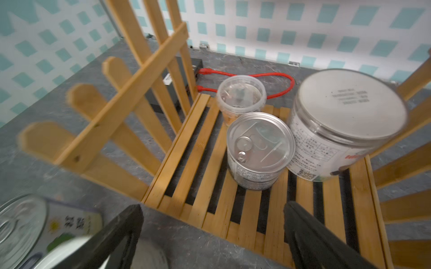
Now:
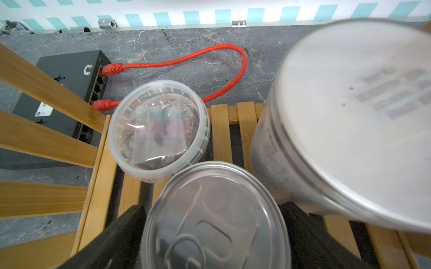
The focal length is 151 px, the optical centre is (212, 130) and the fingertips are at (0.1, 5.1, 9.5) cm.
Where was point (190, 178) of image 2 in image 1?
[251, 117]
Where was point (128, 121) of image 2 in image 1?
[225, 89]
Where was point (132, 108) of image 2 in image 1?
[227, 85]
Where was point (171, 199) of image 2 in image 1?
[240, 123]
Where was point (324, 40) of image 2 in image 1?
[326, 74]
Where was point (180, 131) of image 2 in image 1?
[250, 99]
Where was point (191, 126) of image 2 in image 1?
[256, 99]
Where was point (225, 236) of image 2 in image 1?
[264, 142]
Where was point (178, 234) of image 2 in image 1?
[241, 136]
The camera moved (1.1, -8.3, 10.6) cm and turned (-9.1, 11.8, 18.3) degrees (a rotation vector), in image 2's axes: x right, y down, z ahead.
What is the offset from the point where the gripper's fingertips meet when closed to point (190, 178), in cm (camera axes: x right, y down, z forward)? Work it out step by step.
Same point in image 1: (251, 117)
Lens distortion: small
With the camera's turn undone = (251, 117) rotated by (9.1, -11.8, -18.3) degrees = (210, 86)
Disparity in y = 86 - 178 = -92 px
Pixels from centre = 86 - 130 = -44 px
Depth = (focal length × move down - pixels from centre × move ahead) / disparity = (151 × (-8.3) - (-44) × 10.6) / (-92) = (-1253.3 - (-466.4)) / (-92) = -786.9 / (-92) = 8.6 cm
Right of the camera ≈ -1.3 cm
Down from the camera ≈ 2.5 cm
Offset = (right, down, depth) - fingertips = (-1.3, 2.5, 8.6) - (0.1, 5.1, 9.5) = (-1.4, -2.6, -0.9) cm
Between the fingers? no
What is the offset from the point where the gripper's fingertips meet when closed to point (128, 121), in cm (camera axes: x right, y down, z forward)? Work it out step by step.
Same point in image 1: (225, 89)
Lens distortion: small, but non-square pixels can throw off triangulation
Estimated depth ≈ 11.4 cm
Right of the camera = (x - centre x) × depth / focal length = (128 - 212) × 11.4 / 151 = -6.3 cm
Down from the camera = (y - centre y) × depth / focal length = (121 - 130) × 11.4 / 151 = -0.7 cm
Offset = (right, down, depth) - fingertips = (-6.3, -0.7, 11.4) - (0.1, 5.1, 9.5) = (-6.4, -5.8, 1.9) cm
Between the fingers? no
